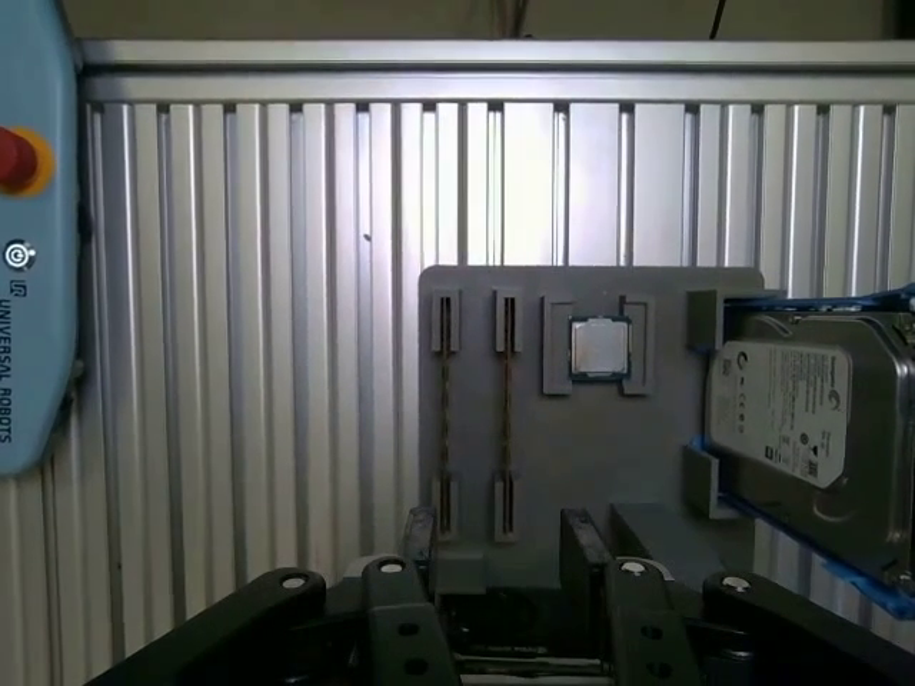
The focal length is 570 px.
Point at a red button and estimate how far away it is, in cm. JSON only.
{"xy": [17, 153], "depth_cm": 28.3}
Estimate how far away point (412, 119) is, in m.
0.336
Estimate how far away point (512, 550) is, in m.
0.345
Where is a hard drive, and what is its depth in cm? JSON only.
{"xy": [811, 382], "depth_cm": 24.0}
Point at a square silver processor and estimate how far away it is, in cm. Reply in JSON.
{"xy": [598, 336], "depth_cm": 32.5}
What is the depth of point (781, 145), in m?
0.338
